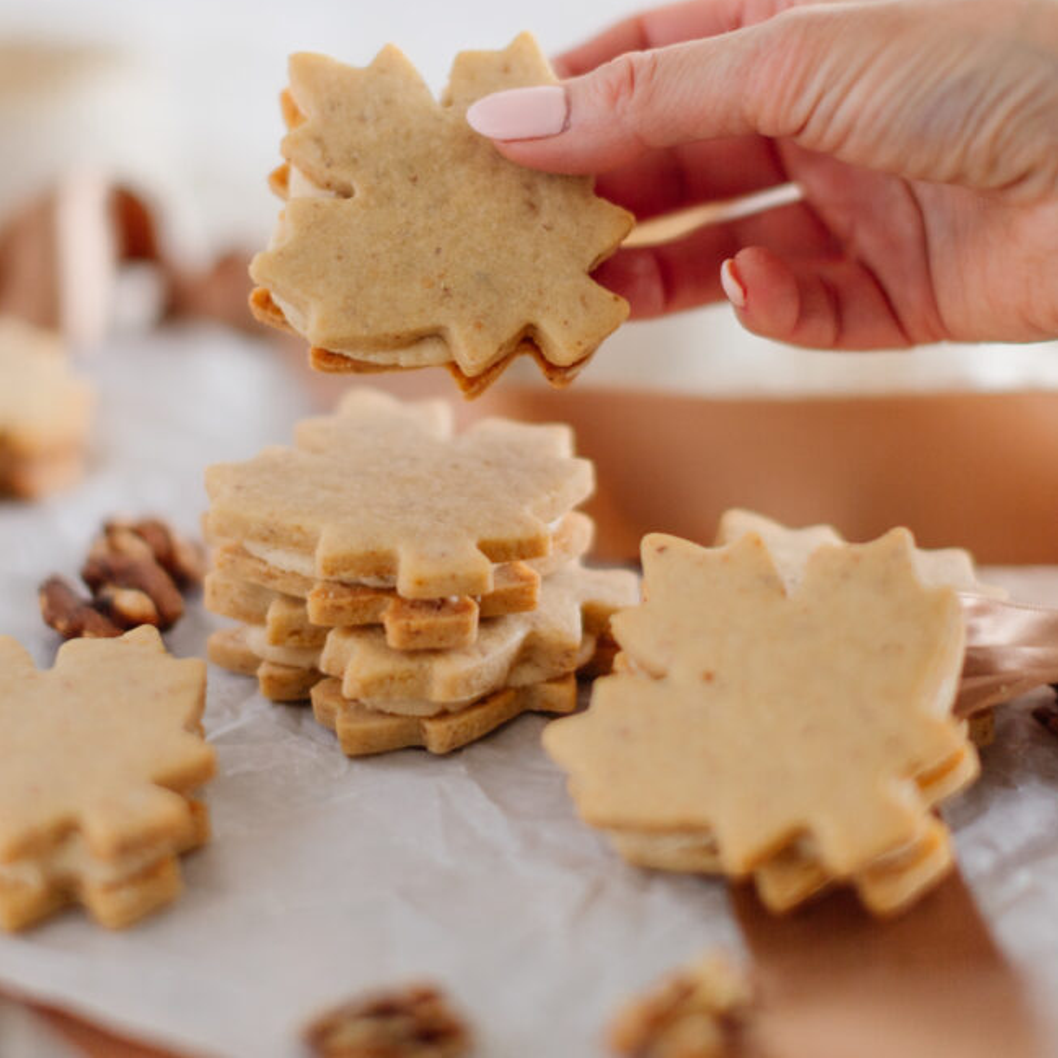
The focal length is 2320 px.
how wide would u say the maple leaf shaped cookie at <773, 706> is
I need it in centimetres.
6.5 centimetres.
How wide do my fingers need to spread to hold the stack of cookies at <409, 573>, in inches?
3.0 inches.
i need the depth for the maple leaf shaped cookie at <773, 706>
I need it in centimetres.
36.2 centimetres.
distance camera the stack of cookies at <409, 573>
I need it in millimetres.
392 millimetres.
